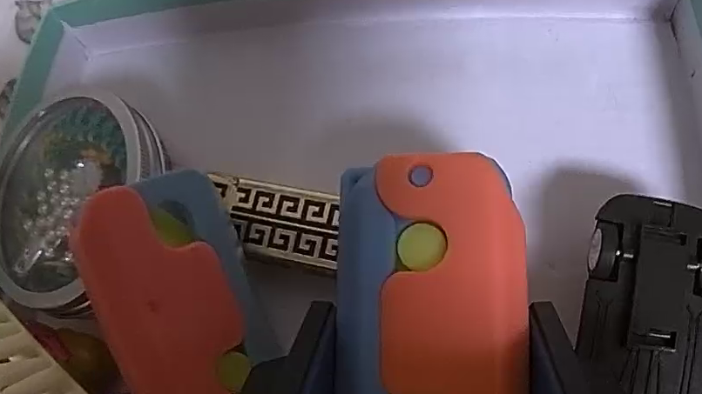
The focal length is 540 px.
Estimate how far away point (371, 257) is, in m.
0.111
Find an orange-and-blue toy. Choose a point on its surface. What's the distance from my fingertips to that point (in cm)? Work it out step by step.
Where the fingertips would meet: at (429, 323), depth ~ 12.9 cm
Orange-and-blue toy: at (432, 236), depth ~ 11.1 cm
Ahead = object depth - fingertip depth = 11.1 - 12.9 = -1.8 cm
Right of the fingertips ~ 0.0 cm
Down from the fingertips ~ -2.4 cm
Straight-line distance = sqrt(ahead**2 + right**2 + down**2) = sqrt((-1.8)**2 + 0.0**2 + (-2.4)**2) = 3.0 cm
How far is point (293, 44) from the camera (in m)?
0.174
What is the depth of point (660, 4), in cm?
16.1
